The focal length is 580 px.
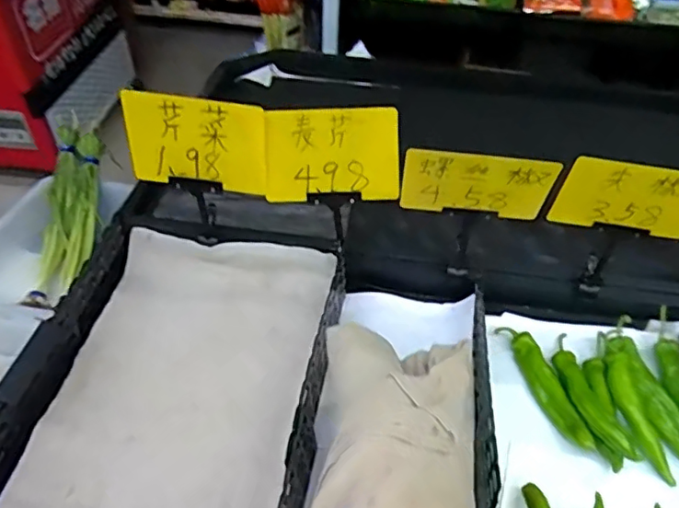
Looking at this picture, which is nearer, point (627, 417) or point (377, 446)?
point (377, 446)

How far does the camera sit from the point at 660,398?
0.822 metres

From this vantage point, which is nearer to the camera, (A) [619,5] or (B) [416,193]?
(B) [416,193]

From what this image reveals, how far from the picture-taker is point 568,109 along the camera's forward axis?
1.648m

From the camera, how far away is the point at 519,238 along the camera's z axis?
3.696ft

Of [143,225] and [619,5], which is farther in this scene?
[619,5]

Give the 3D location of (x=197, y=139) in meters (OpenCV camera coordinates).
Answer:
(-0.207, -0.167, 0.866)

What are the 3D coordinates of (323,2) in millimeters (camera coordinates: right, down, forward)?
(-57, -919, 2160)

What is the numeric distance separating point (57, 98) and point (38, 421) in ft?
5.868

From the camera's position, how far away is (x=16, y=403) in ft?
2.425

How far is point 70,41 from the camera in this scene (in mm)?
2258

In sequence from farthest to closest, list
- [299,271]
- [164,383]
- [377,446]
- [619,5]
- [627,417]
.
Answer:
1. [619,5]
2. [299,271]
3. [164,383]
4. [627,417]
5. [377,446]

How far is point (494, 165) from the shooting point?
0.770 metres

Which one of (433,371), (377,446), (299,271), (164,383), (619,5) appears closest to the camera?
(377,446)

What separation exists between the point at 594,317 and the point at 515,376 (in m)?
0.219

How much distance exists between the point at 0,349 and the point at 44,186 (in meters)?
0.392

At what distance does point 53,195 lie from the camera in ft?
4.213

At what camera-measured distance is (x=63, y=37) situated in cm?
220.2

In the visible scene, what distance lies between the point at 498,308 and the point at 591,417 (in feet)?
0.826

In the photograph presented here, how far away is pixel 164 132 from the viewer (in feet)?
2.838

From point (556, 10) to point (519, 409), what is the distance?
1.619 metres

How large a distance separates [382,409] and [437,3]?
1.781 m

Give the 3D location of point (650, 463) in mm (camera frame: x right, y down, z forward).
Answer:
(435, 292, 776)
